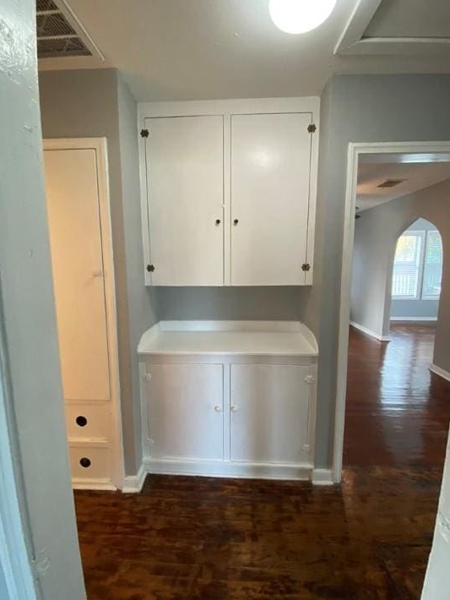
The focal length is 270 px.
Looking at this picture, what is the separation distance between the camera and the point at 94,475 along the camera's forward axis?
175cm

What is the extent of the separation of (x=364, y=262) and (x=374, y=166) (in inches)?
110

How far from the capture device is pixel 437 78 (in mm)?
1416

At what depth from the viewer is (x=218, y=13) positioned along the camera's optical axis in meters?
1.07

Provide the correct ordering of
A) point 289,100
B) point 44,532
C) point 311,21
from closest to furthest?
1. point 44,532
2. point 311,21
3. point 289,100

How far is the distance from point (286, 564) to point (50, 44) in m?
2.73

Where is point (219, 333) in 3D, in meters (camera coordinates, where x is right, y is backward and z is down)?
(-0.04, -2.13, 0.26)

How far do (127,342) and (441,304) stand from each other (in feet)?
12.5

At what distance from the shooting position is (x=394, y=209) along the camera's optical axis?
4459 millimetres

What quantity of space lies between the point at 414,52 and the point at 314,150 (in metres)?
0.60

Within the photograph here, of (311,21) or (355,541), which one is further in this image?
(355,541)

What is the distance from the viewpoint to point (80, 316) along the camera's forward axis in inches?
62.3

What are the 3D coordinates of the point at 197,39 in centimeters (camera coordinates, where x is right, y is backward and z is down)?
(-13, -119, -120)

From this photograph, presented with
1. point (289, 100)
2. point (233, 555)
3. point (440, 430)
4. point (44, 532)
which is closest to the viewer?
point (44, 532)

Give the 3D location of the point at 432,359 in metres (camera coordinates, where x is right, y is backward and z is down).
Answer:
(2.84, -3.63, 0.81)

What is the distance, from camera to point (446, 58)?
4.29 ft

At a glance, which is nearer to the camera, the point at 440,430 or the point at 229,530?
the point at 229,530

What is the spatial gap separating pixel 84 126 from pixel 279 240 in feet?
4.28

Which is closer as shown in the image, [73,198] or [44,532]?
[44,532]

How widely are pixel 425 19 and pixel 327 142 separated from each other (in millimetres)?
566

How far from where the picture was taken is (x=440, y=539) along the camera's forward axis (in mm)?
507

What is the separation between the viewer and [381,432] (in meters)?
2.26

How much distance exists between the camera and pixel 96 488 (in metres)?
1.75
